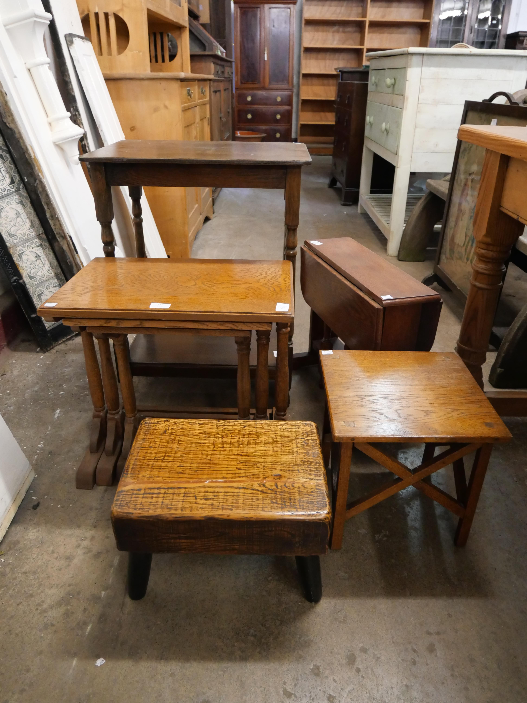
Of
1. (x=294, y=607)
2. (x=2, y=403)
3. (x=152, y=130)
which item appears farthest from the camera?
(x=152, y=130)

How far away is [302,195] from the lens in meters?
5.21

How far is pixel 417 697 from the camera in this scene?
3.36ft

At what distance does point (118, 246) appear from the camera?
8.69ft

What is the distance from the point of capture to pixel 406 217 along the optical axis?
4.12 m

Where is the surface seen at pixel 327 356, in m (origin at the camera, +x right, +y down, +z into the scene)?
(0.18, 0.01, 1.44)

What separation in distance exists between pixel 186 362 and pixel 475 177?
1.76 meters

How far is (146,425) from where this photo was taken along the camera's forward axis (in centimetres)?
123

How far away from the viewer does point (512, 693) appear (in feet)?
3.39

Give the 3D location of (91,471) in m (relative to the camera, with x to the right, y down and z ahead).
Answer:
(-0.53, 0.37, 1.54)

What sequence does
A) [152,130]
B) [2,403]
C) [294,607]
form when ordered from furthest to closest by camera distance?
[152,130], [2,403], [294,607]

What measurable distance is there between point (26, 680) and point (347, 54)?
25.8 ft

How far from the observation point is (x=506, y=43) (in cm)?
655

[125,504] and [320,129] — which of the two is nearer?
[125,504]

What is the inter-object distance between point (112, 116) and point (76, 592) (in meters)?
2.40

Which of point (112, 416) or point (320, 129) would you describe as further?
point (320, 129)

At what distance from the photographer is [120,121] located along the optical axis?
287 cm

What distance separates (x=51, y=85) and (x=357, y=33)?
6050 mm

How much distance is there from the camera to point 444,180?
3.19 meters

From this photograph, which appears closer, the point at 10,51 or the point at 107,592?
the point at 107,592

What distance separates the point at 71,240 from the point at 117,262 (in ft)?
2.61

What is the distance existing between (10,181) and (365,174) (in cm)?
318

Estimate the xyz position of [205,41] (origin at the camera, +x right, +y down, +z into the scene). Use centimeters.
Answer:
(-58, -312, 504)
